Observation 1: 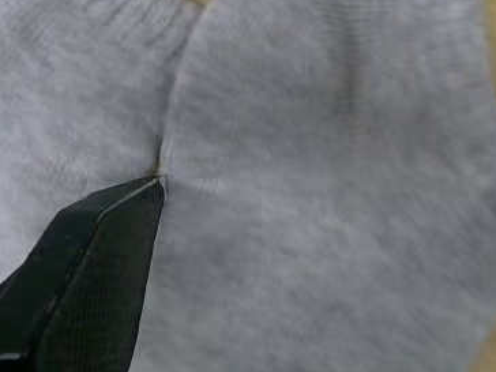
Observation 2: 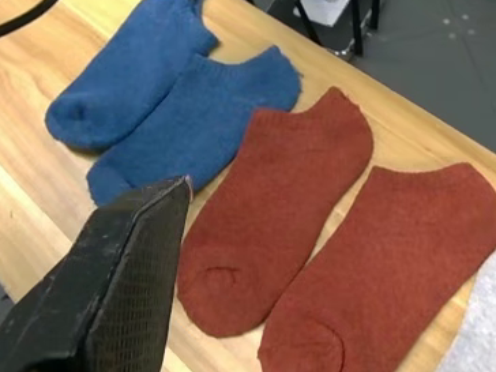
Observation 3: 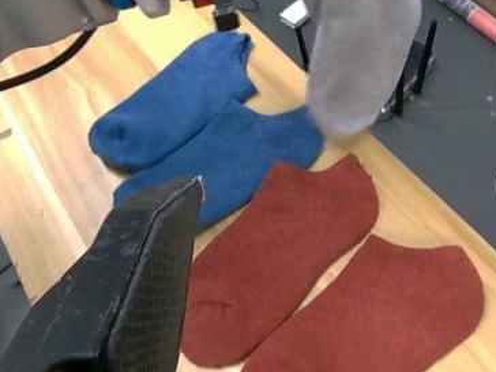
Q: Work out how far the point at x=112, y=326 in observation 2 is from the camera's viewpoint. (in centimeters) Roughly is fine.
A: 7
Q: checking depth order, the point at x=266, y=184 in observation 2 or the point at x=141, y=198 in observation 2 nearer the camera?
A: point at x=141, y=198 in observation 2
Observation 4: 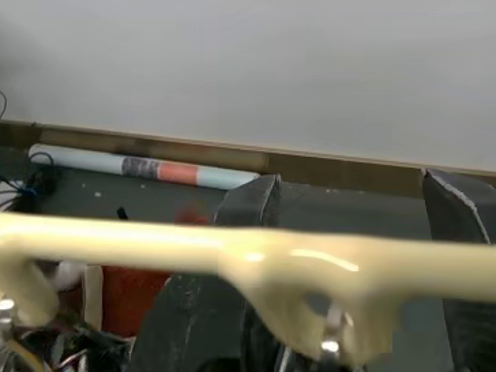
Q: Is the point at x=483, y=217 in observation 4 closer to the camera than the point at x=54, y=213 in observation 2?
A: yep
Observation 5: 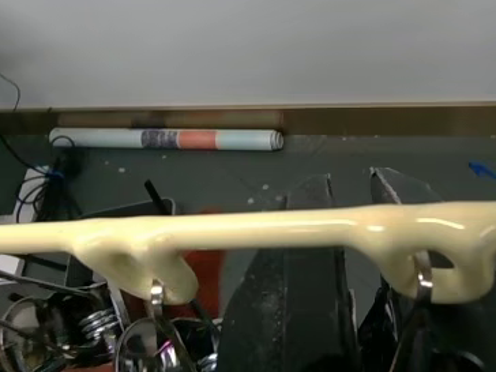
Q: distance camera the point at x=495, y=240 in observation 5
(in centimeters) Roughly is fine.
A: 6
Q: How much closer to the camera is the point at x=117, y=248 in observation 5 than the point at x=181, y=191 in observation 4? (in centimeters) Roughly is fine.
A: 110
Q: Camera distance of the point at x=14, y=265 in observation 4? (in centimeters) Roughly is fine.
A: 7
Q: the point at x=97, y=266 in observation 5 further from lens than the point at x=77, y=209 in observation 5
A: nope
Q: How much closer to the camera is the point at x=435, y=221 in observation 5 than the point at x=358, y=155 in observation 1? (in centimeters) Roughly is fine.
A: 6
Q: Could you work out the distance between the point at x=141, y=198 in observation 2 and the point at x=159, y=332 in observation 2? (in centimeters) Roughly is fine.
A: 2
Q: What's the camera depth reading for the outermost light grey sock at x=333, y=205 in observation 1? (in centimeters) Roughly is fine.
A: 12
